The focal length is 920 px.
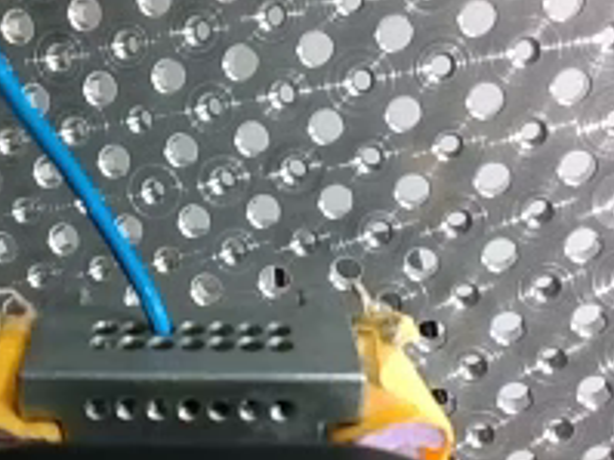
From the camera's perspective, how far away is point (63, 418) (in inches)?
4.46

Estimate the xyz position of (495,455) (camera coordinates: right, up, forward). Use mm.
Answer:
(52, -62, 261)

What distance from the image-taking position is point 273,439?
0.383 ft

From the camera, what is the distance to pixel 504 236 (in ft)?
0.815

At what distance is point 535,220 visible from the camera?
247 millimetres

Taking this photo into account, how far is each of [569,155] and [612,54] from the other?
2.6 centimetres

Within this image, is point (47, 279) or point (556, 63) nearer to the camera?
point (556, 63)

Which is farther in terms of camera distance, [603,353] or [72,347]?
[603,353]

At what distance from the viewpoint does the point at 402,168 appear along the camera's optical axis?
9.74 inches

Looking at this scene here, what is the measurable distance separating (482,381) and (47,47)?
149mm

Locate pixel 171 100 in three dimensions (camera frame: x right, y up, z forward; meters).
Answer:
(-0.037, 0.035, 0.250)

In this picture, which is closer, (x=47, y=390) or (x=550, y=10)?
(x=47, y=390)

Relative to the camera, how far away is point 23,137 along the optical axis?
0.842 feet

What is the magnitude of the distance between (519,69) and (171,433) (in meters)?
0.156

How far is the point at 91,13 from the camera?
0.813 ft

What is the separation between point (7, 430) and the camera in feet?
0.363

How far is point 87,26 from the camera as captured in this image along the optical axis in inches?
9.79

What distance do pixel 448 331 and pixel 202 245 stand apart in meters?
0.071

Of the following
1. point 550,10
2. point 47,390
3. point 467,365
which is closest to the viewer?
point 47,390

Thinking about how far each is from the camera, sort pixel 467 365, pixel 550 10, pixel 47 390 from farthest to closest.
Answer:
pixel 467 365 → pixel 550 10 → pixel 47 390

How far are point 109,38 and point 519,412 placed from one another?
0.492ft

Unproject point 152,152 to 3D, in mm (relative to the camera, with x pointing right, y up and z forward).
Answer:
(-42, 21, 254)
